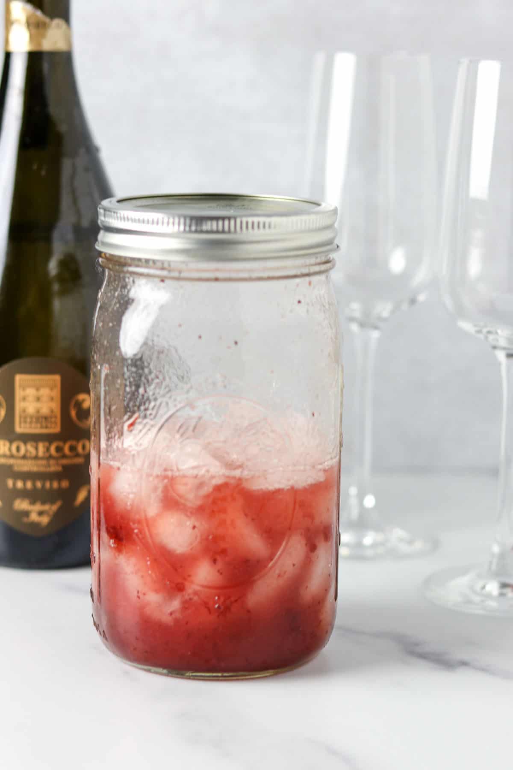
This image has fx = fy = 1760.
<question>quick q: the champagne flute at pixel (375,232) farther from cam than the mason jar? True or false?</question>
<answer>true</answer>
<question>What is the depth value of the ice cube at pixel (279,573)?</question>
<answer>67.3 cm</answer>
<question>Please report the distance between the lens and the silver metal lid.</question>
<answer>64.0 cm</answer>
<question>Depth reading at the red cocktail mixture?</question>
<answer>66.5 cm</answer>
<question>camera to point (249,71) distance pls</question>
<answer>96.2 cm</answer>
